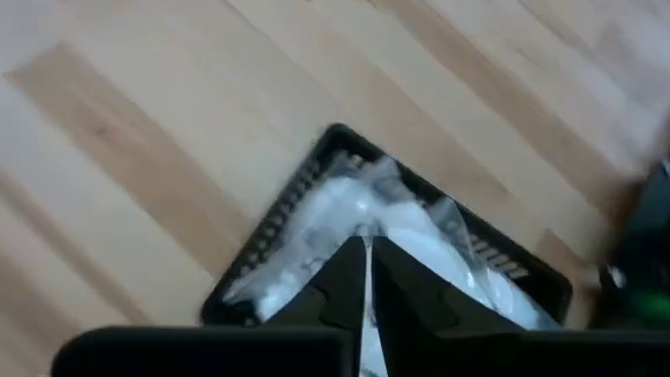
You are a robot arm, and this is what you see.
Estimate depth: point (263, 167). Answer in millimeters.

227 mm.

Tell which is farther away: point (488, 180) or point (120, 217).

Point (488, 180).

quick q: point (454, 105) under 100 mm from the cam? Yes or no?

No.

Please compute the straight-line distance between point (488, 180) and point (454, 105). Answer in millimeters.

59 mm.

